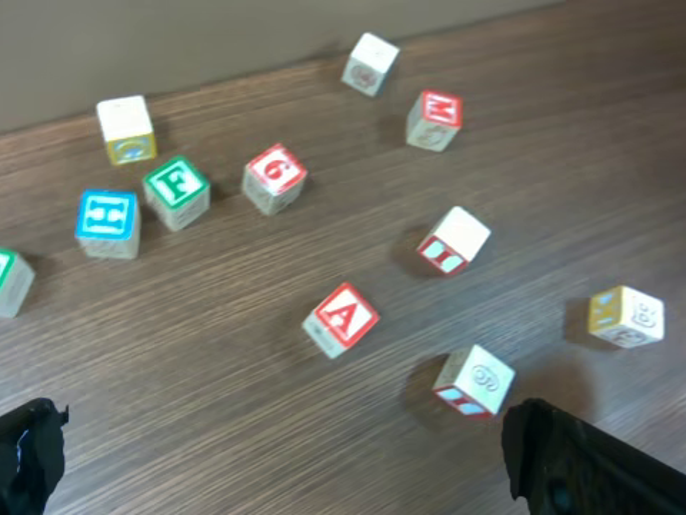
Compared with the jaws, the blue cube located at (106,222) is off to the left.
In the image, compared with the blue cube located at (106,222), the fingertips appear lower.
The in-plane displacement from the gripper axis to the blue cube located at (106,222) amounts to 10.7 cm left and 2.7 cm down.
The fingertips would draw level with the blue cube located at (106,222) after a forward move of 17.8 cm.
